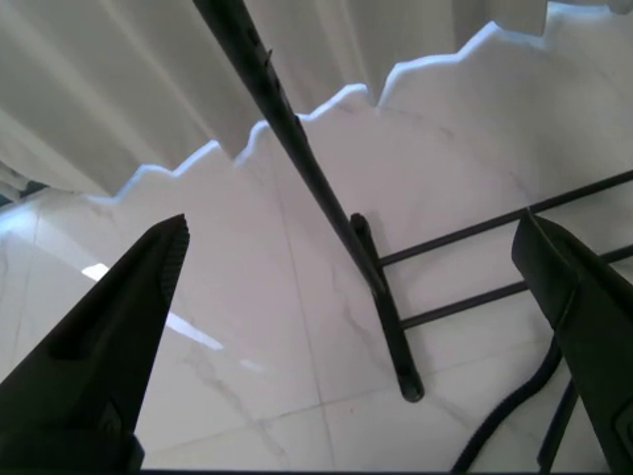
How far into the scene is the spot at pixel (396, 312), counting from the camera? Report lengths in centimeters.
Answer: 82.0 centimeters.
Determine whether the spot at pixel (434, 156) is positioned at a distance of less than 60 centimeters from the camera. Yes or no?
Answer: No.
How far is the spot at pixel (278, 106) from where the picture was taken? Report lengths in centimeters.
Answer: 39.6 centimeters.
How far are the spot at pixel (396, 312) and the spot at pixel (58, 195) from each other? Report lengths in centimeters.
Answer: 111.4 centimeters.
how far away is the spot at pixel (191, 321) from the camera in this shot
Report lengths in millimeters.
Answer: 968 millimeters.
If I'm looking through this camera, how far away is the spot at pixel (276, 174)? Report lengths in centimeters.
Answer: 110.3 centimeters.
